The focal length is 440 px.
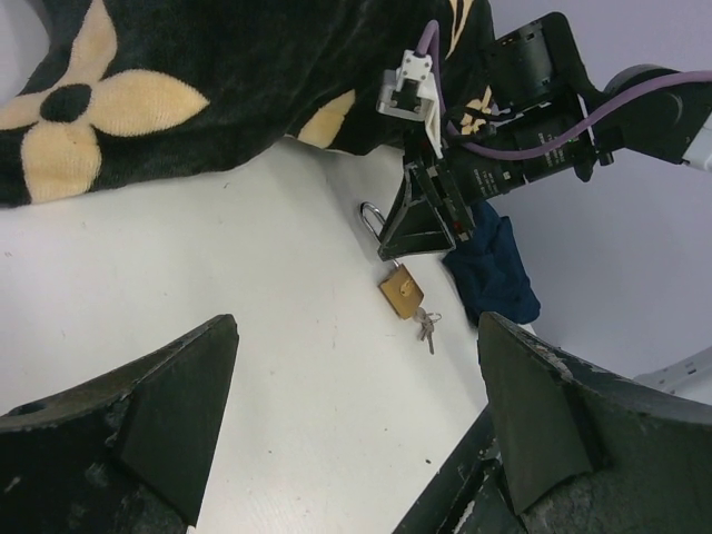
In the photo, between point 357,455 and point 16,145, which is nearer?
point 16,145

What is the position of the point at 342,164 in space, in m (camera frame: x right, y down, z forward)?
(-0.024, -0.121, 0.514)

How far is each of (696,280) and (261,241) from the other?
26.31 inches

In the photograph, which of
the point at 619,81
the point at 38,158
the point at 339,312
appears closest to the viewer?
the point at 38,158

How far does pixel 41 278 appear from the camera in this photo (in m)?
0.230

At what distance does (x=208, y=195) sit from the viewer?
1.126 ft

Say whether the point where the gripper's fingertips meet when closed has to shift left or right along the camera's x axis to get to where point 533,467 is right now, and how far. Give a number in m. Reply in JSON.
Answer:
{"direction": "right", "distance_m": 0.042}

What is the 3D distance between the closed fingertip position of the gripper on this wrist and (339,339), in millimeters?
235

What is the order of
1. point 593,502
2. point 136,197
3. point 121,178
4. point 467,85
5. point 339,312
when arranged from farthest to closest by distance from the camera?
1. point 467,85
2. point 339,312
3. point 136,197
4. point 121,178
5. point 593,502

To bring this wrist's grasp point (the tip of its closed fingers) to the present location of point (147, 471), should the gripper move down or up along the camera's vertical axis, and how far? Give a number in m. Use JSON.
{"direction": "down", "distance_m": 0.021}

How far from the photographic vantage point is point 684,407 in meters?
0.070

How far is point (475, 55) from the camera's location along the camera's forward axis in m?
0.520

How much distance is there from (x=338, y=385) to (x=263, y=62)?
249 mm

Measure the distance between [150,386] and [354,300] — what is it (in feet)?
1.091

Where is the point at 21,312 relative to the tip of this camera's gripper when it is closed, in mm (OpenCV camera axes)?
(-171, 4, 68)

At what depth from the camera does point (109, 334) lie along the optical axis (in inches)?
9.58

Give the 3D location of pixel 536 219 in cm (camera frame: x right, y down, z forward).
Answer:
(31.2, -8.4, 77.5)

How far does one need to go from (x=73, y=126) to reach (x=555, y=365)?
26.5cm

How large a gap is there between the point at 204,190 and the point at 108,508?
11.71 inches

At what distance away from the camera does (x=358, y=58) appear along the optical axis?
0.367 m

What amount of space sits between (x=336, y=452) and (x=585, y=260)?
1.970 feet

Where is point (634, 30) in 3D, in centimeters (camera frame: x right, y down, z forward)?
(41.0, -35.6, 64.7)

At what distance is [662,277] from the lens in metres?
0.684

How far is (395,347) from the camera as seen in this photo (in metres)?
0.433

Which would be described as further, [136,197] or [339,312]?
[339,312]

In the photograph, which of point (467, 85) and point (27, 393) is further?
point (467, 85)

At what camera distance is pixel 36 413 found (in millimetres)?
71
